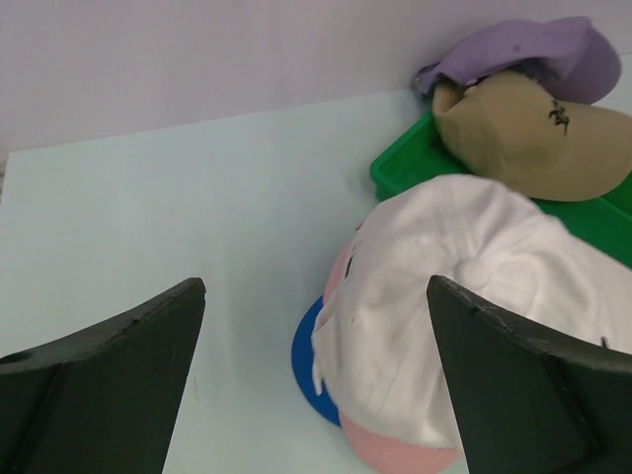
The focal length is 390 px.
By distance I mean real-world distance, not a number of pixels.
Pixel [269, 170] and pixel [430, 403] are 40.8 centimetres apart.
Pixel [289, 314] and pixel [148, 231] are 22.2 centimetres apart.
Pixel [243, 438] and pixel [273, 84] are 46.4 centimetres apart.
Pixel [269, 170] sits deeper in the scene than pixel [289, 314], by 8.9 centimetres.
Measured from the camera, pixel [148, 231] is 51.2 centimetres away.
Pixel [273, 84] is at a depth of 55.9 centimetres.
